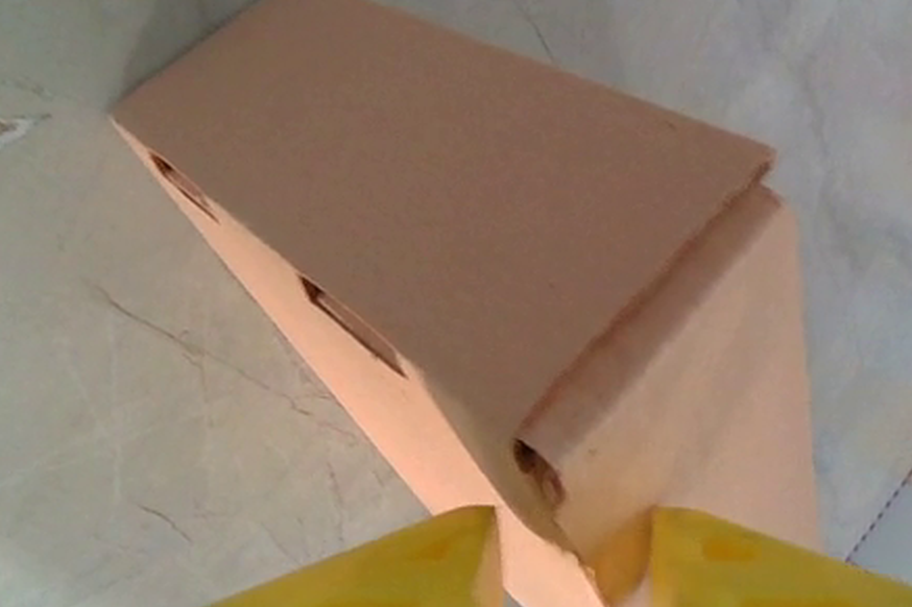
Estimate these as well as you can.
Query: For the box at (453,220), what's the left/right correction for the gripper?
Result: About 1.3 cm to the left, I think.
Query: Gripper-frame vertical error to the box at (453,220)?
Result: Jog 3.5 cm up.
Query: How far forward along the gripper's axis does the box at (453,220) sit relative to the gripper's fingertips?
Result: 1.4 cm ahead.
